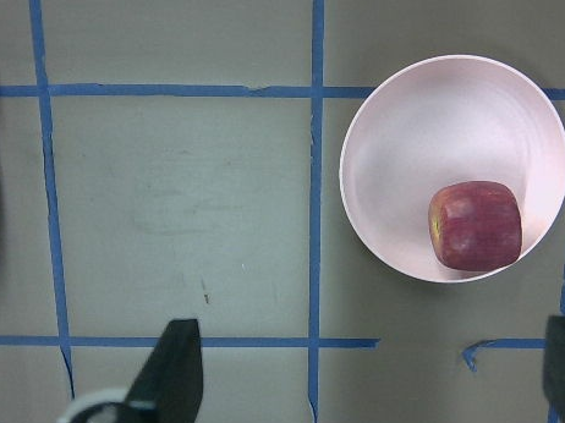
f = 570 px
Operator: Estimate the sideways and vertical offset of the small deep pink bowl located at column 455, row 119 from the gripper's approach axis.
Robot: right by 3.5in and up by 1.3in
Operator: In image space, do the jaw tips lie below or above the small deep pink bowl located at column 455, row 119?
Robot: below
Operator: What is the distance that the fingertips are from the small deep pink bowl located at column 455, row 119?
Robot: 14.5in
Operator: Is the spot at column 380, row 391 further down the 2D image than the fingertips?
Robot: yes
